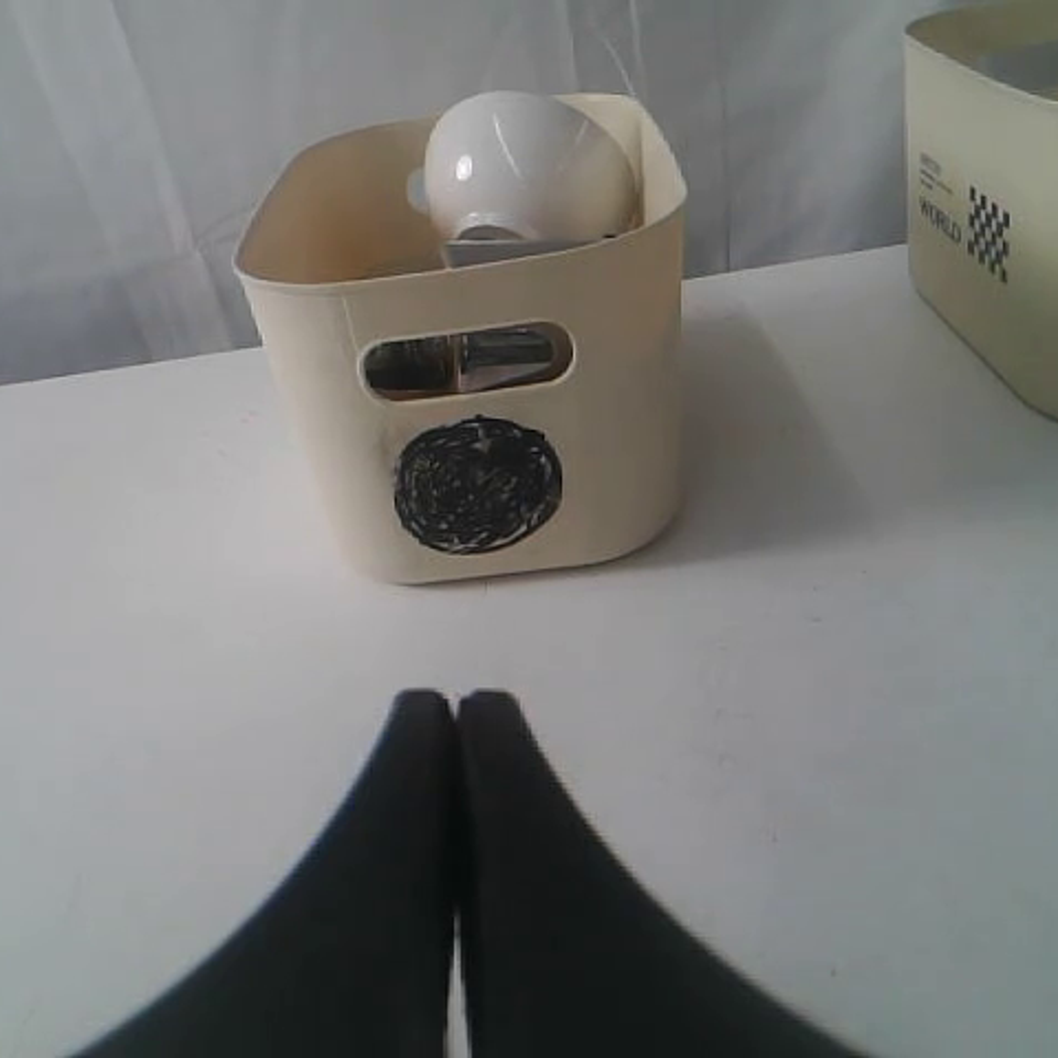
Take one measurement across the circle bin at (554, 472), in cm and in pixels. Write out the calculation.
True size: about 15.5 cm
Edge pixels: (276, 377), (679, 314)
Size in the image = sqrt((679 - 276)^2 + (377 - 314)^2) = 408 px
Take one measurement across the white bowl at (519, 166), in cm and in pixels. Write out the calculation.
True size: about 10.0 cm
Edge pixels: (426, 165), (629, 165)
Size in the image = 629 - 426 = 203 px
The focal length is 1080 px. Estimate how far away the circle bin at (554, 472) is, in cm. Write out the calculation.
Distance from the camera = focal length * true size / size in the image = 1080 * 15.5 / 408 = 41.0 cm
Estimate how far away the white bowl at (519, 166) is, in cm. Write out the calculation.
Distance from the camera = focal length * true size / size in the image = 1080 * 10.0 / 203 = 53.2 cm
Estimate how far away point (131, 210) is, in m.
0.760
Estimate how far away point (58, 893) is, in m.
0.349
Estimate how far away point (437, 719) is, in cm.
10.9
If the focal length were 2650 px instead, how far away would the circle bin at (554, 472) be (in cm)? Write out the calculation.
Distance from the camera = focal length * true size / size in the image = 2650 * 15.5 / 408 = 100.7 cm
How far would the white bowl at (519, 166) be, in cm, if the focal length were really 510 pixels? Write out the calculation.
Distance from the camera = focal length * true size / size in the image = 510 * 10.0 / 203 = 25.1 cm
